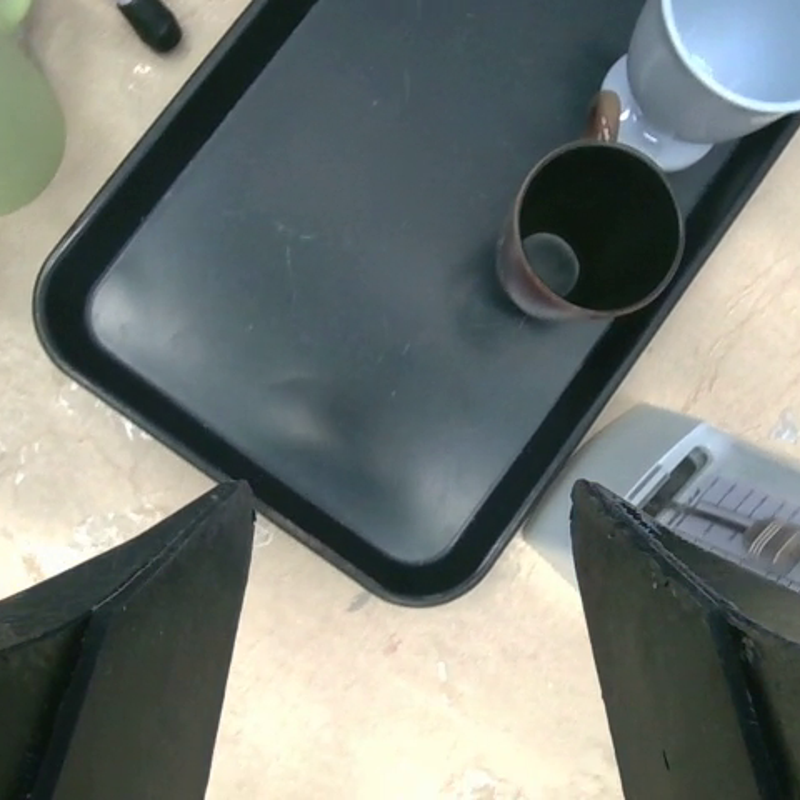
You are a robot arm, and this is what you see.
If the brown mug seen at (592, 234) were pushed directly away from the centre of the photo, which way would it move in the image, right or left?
Right.

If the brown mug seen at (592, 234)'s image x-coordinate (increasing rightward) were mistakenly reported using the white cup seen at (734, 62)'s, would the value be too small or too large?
Too large.

